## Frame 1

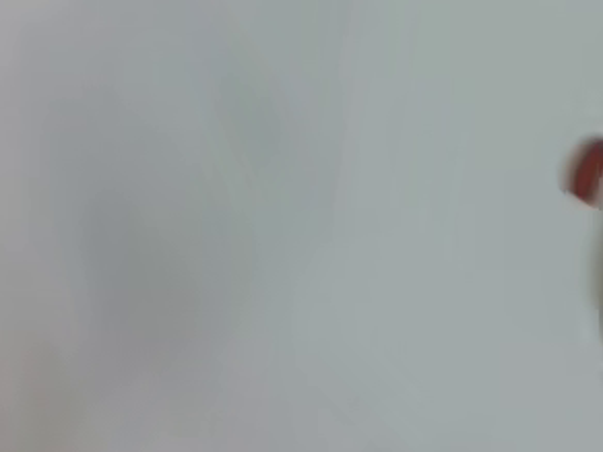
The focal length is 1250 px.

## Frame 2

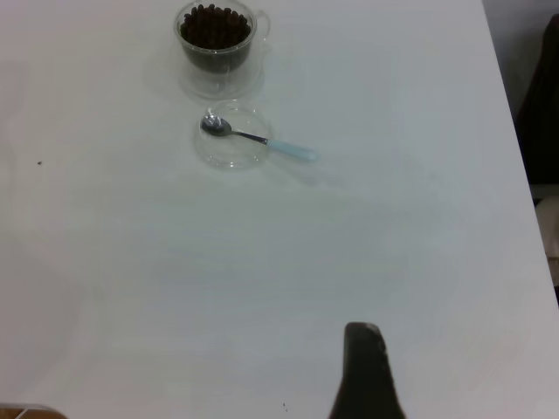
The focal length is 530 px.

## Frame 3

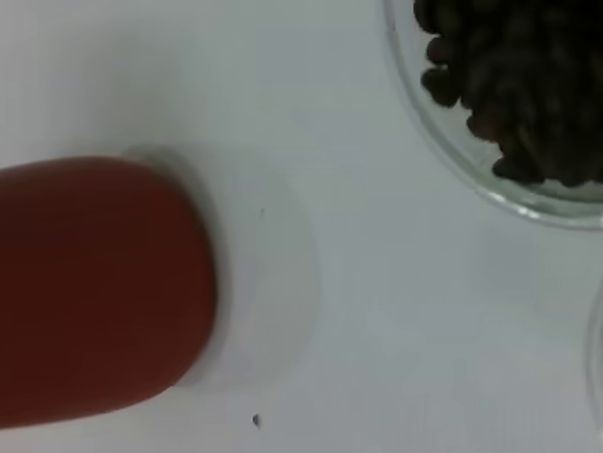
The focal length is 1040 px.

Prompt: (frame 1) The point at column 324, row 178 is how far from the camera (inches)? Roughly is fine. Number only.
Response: 18

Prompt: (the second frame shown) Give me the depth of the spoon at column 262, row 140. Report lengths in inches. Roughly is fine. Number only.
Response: 23

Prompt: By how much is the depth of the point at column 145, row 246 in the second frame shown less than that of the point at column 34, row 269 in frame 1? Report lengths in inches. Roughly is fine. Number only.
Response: 4

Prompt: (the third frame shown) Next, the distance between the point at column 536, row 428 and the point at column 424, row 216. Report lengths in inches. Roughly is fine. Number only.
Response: 3

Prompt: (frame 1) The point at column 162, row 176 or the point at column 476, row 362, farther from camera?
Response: point at column 162, row 176

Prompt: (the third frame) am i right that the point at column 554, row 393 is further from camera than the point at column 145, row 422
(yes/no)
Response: no

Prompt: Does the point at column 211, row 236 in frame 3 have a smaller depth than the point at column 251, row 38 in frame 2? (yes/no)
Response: yes

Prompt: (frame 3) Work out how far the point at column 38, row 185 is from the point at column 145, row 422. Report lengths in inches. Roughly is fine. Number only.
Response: 5

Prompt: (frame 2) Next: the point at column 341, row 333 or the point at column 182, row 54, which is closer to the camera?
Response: point at column 341, row 333

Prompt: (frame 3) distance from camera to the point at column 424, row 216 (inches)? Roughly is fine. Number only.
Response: 12

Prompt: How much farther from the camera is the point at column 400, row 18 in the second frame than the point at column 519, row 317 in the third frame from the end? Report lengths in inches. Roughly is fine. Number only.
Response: 12

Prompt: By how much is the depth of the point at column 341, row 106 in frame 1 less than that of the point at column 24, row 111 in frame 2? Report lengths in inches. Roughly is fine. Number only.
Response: 4

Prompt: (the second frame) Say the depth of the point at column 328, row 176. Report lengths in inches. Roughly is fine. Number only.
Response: 22

